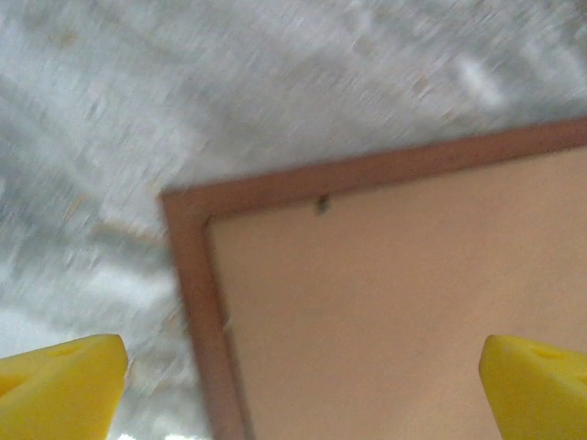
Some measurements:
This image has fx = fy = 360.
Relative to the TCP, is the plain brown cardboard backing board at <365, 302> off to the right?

yep

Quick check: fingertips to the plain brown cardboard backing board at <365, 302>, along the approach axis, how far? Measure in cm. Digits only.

7.2

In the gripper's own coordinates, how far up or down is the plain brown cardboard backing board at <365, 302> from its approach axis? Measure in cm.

down: 4.0

